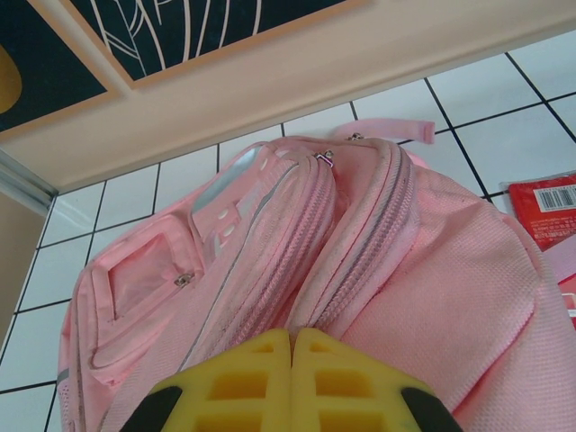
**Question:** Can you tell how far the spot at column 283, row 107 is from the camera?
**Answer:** ~52.5 cm

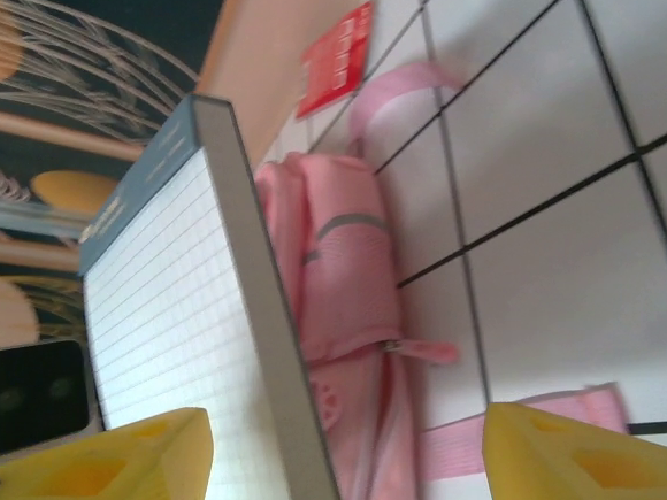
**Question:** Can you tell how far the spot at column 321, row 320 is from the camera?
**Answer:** ~27.8 cm

